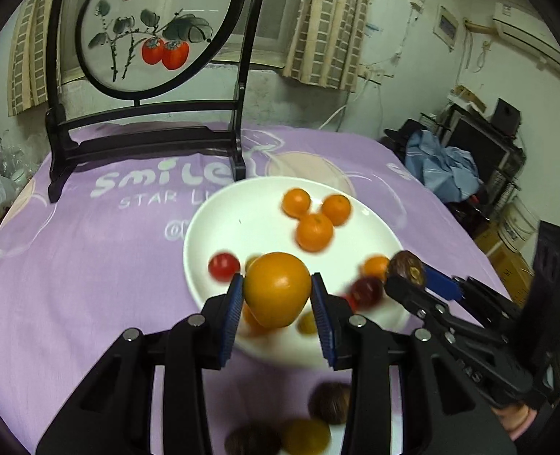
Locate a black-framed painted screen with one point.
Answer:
(161, 88)

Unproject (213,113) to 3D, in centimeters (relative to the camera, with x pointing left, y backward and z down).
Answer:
(28.3, -83.8, -48.7)

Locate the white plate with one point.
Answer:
(236, 223)

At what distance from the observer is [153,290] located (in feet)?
0.60

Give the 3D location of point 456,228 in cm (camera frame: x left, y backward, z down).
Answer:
(-37.7, -36.6, 0.5)

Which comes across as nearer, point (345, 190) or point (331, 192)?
point (331, 192)

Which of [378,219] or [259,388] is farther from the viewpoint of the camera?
[378,219]

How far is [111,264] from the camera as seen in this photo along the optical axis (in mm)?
186

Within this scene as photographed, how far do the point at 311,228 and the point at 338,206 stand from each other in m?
0.06

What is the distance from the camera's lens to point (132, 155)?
31.2cm

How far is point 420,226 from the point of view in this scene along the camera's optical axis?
33.7cm

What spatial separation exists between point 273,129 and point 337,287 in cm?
38.5

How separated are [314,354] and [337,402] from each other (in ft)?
0.16

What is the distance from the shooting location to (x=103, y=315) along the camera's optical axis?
0.15 m

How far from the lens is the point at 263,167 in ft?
1.21

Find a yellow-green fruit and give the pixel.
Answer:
[305, 442]

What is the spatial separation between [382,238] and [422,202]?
0.21 metres

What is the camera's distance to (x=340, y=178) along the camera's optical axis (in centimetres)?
37.8

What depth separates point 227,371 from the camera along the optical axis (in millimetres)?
150

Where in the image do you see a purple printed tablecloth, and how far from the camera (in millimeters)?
(94,263), 178 millimeters

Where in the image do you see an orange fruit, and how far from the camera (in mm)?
(276, 288), 99 mm

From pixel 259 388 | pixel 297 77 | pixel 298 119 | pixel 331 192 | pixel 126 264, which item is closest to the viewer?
pixel 259 388
